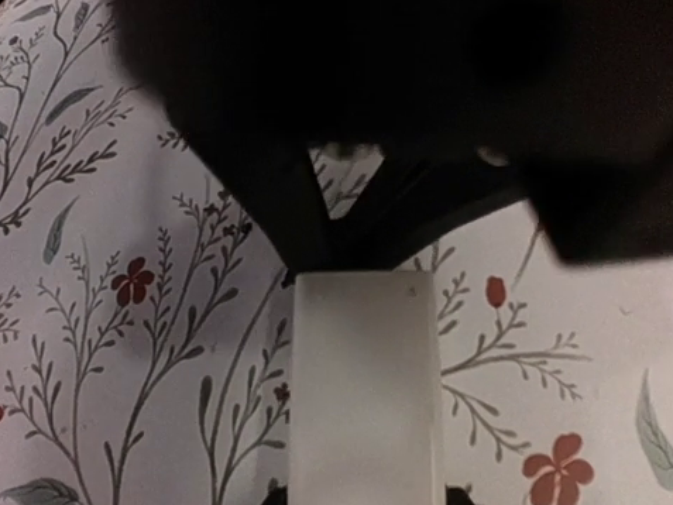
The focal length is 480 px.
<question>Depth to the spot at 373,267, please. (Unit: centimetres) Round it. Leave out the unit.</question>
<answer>10</answer>
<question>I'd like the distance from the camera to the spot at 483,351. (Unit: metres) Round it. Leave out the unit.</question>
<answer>0.11</answer>
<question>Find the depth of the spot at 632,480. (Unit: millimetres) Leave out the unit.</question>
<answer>91</answer>
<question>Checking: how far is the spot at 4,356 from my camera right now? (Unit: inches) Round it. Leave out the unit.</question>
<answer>5</answer>
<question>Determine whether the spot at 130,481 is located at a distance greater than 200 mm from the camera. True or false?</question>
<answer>False.</answer>
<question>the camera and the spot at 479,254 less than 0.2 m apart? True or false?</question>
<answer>True.</answer>
